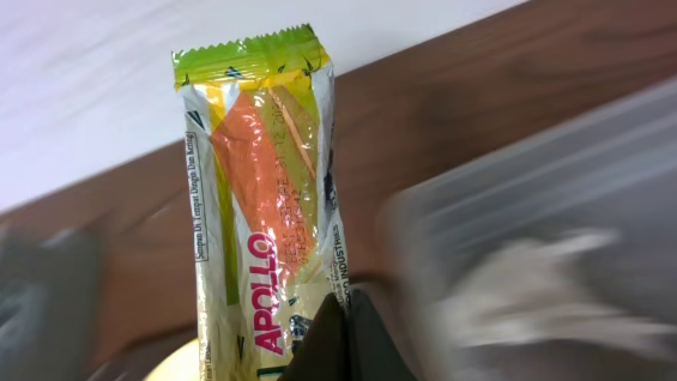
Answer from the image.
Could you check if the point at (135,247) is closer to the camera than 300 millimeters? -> no
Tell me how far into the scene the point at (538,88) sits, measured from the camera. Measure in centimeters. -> 33.5 centimeters
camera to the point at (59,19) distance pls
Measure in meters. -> 0.311 meters
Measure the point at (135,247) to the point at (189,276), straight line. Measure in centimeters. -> 8.2 centimeters
